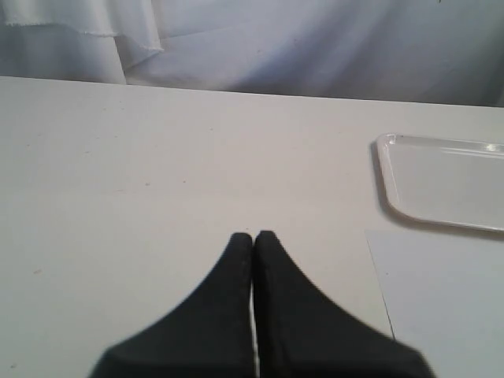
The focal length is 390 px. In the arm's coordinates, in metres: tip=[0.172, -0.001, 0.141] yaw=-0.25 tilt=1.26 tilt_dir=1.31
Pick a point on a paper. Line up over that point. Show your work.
Paper: pixel (444, 299)
Going straight down, the gripper lands: below the image
Error right in the image ≈ 0.167 m
Error up in the image ≈ 0.118 m
Image right, in the arm's axes = (cos(yaw), sin(yaw)) = (cos(-0.25), sin(-0.25)) = (0.969, -0.247)
Image up, in the arm's axes = (-sin(yaw), cos(yaw)) = (0.247, 0.969)
Move = error right × image right + error up × image up = 0.167 × (0.969, -0.247) + 0.118 × (0.247, 0.969) = (0.191, 0.073) m
Target = tip + move = (0.172, -0.001) + (0.191, 0.073) = (0.363, 0.072) m
Length of the move = √(0.191² + 0.073²) = 0.204 m
Lined up before the move (within 0.02 m)? 0.204 ≥ 0.02, so no
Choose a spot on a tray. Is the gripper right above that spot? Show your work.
Tray: pixel (386, 177)
Going straight down, the gripper lands: below the image
Error right in the image ≈ 0.170 m
Error up in the image ≈ 0.294 m
Image right, in the arm's axes = (cos(yaw), sin(yaw)) = (cos(-0.25), sin(-0.25)) = (0.969, -0.247)
Image up, in the arm's axes = (-sin(yaw), cos(yaw)) = (0.247, 0.969)
Move = error right × image right + error up × image up = 0.170 × (0.969, -0.247) + 0.294 × (0.247, 0.969) = (0.237, 0.243) m
Target = tip + move = (0.172, -0.001) + (0.237, 0.243) = (0.409, 0.242) m
Length of the move = √(0.237² + 0.243²) = 0.339 m
Lined up (within 0.02 m)? 0.339 ≥ 0.02, so no
